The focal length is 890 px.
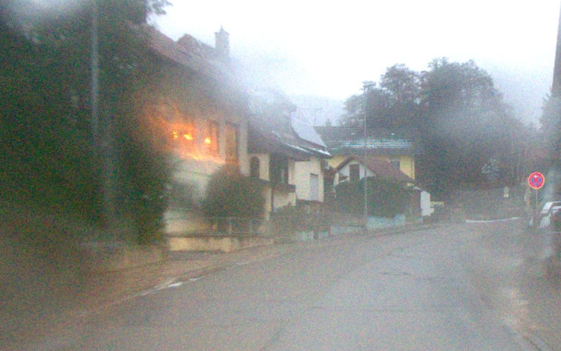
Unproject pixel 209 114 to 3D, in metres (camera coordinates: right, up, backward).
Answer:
(-2.80, 2.28, -35.86)

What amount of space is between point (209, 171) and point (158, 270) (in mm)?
14882

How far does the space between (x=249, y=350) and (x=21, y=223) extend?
1132 cm

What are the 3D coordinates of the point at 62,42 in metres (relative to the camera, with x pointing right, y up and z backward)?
(-4.87, 2.83, -20.74)

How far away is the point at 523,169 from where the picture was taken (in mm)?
33319

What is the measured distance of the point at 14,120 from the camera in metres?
20.6

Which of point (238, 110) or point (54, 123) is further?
point (238, 110)

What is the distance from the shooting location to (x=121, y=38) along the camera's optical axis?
2165 centimetres

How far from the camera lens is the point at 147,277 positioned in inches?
753

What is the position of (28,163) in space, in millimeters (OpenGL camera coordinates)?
(-5495, 240, -20233)

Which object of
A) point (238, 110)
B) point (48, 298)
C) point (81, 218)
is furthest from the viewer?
point (238, 110)

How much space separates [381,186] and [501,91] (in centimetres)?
2053

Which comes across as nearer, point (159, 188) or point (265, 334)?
point (265, 334)

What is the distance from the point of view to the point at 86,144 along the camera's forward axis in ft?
68.9

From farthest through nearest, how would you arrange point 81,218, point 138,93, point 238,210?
1. point 238,210
2. point 138,93
3. point 81,218

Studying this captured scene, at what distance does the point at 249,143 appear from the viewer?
39.8 metres

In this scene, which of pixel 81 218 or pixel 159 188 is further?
pixel 159 188

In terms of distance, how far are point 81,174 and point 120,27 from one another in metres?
3.35

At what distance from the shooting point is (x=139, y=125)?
23.1 meters

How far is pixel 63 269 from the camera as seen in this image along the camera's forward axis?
19.1 meters

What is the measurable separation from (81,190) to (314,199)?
30.2 metres

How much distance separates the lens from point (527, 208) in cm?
3321

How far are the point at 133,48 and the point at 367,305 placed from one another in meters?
9.68
